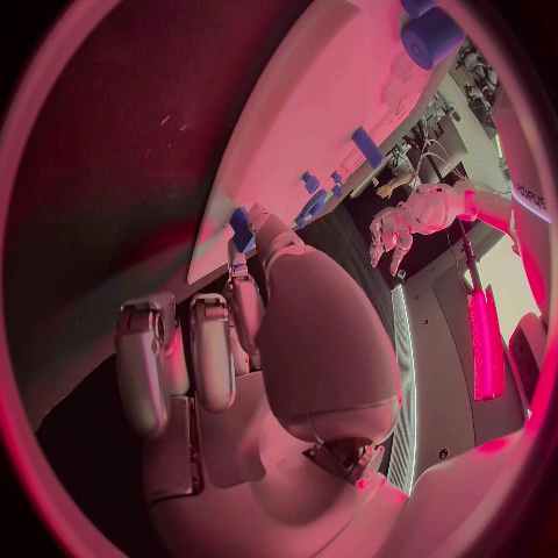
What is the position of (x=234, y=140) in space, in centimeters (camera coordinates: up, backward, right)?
(5.9, -6.8, -2.1)

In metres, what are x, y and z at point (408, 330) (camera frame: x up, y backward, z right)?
(-0.549, -1.590, 1.777)

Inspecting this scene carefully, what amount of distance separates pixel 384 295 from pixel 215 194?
2.575 metres

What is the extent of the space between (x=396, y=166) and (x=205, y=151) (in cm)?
191.6

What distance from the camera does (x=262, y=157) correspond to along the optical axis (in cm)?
7.4

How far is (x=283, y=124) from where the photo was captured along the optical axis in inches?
2.47

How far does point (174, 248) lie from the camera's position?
10.6 cm

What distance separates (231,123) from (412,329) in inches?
96.07

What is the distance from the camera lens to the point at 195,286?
20.2 cm

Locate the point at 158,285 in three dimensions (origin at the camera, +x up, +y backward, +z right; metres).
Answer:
(-0.005, -0.121, -0.107)

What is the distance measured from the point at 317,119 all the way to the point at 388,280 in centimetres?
295.6

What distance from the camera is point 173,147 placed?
5.1 cm

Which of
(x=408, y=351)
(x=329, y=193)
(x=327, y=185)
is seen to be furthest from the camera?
(x=408, y=351)

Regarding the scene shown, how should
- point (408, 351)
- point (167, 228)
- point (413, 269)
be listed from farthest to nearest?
1. point (413, 269)
2. point (408, 351)
3. point (167, 228)

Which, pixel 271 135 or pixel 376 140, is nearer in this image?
pixel 271 135

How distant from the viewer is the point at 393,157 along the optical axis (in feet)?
3.694

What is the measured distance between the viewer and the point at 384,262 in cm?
226.3

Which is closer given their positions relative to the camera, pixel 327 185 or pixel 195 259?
pixel 195 259

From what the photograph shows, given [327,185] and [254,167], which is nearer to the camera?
[254,167]

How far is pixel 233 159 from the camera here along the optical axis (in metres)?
0.075

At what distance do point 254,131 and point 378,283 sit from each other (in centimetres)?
251.5

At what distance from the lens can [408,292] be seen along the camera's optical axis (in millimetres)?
2061
